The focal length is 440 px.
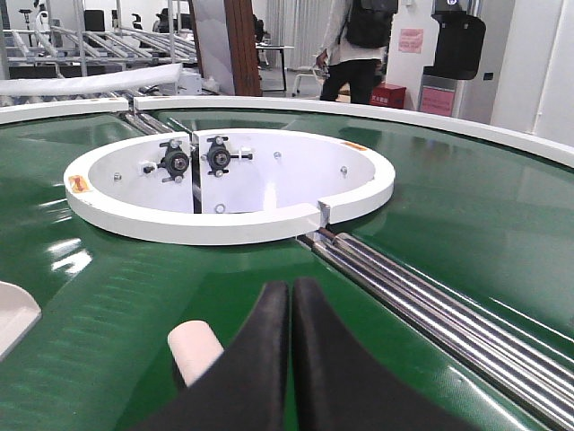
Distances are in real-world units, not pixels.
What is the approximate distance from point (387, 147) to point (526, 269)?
661 millimetres

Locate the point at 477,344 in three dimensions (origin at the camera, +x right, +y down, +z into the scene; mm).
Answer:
(201, 154, 475)

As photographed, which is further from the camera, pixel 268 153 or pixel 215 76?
pixel 215 76

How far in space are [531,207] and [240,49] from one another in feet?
5.035

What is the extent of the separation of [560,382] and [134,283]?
474 millimetres

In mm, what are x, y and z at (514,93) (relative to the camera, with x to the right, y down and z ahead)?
(1743, -819, 3452)

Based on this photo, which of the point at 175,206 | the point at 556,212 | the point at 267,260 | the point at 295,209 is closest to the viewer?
the point at 267,260

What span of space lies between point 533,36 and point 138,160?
3.295 metres

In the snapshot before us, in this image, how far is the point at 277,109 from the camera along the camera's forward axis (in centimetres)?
168.7

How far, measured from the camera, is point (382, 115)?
158.8 cm

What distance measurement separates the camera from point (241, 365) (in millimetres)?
77

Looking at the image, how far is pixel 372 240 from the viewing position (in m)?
0.702

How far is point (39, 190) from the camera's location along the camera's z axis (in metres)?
0.814

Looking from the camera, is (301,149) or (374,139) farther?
(374,139)

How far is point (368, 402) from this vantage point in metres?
0.064

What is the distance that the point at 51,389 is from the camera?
393 millimetres

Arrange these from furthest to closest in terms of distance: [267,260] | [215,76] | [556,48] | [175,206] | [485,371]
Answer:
[556,48] → [215,76] → [175,206] → [267,260] → [485,371]

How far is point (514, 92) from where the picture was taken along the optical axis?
11.315 feet

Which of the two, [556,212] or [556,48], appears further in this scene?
[556,48]

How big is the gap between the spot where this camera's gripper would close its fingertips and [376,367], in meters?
0.048

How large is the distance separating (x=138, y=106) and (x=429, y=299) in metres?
1.273

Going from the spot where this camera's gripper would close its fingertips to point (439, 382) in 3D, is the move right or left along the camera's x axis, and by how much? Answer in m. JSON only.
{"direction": "right", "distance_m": 0.142}

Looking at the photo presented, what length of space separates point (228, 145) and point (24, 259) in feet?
2.078

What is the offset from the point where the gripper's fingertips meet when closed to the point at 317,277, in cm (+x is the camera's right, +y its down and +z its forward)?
(3.8, 7.2, 46.5)

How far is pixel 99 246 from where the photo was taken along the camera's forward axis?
2.077 feet

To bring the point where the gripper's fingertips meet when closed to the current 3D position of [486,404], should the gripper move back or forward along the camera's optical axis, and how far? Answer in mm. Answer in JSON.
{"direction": "forward", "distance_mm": 278}

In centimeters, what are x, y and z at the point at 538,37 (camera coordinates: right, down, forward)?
(181.0, -117.8, 323.6)
